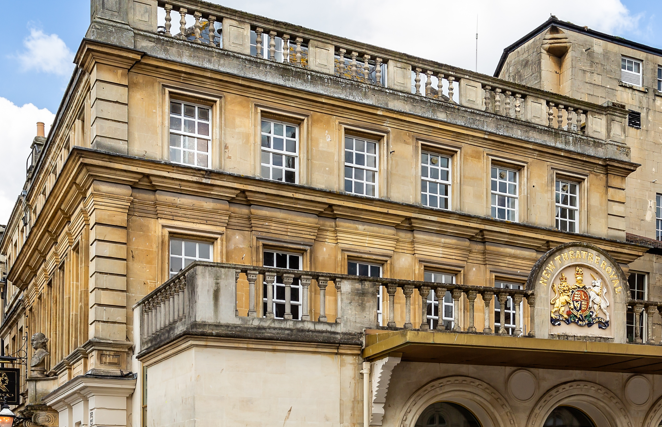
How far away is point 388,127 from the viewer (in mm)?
22181

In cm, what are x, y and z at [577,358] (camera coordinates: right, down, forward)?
(396, 232, 1629)

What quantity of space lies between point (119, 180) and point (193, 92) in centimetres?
233

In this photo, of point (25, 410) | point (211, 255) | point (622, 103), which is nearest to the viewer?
point (211, 255)

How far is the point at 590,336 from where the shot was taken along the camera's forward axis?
1697 centimetres

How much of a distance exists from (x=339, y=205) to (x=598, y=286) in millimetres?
6078

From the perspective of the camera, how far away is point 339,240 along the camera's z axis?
2138cm

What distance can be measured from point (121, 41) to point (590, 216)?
37.3 feet

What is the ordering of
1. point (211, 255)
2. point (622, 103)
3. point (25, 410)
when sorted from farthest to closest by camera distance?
1. point (622, 103)
2. point (25, 410)
3. point (211, 255)

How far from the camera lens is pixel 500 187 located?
23.4 metres

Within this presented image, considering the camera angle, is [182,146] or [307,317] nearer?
[307,317]

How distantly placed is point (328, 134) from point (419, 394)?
690 cm

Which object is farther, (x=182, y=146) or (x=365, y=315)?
(x=182, y=146)

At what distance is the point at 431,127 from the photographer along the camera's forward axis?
22552 millimetres

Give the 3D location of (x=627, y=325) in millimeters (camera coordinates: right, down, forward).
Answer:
(5286, 1996, 18034)

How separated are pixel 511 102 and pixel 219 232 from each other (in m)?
7.82

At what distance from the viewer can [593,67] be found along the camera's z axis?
124ft

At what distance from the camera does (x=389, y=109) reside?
22.1 metres

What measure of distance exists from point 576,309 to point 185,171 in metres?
7.73

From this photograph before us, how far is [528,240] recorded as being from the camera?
23.1m

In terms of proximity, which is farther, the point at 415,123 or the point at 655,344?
the point at 415,123

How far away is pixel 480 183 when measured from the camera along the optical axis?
23.0 metres

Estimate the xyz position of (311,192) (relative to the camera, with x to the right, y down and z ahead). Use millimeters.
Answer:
(-374, -408, 20897)
